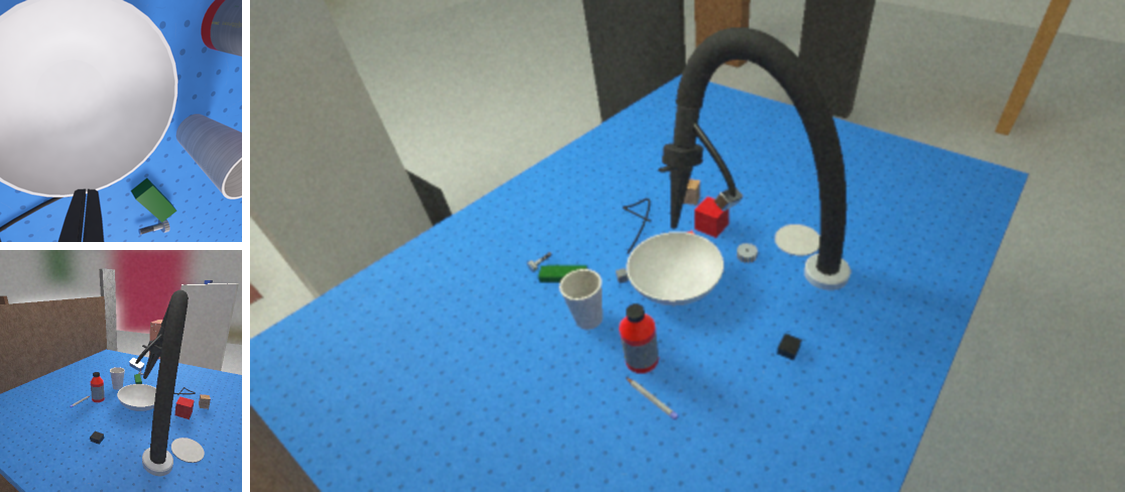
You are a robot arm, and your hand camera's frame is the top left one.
For this photo, is the spot at x=80, y=34 or the cup at x=225, y=153 closer to the camera? Reply in plain English. The spot at x=80, y=34 is closer.
Looking at this photo, what's the depth of the bowl at x=66, y=94? Reply in plain English. Depth: 22.4 centimeters.
Depth-wise, the spot at x=33, y=155 or the spot at x=112, y=210: which comes first? Reply in plain English. The spot at x=33, y=155 is closer.
Does the bolt at x=155, y=227 lie beyond 70 centimeters of the camera? no
The spot at x=15, y=112 further away than the spot at x=123, y=213? no
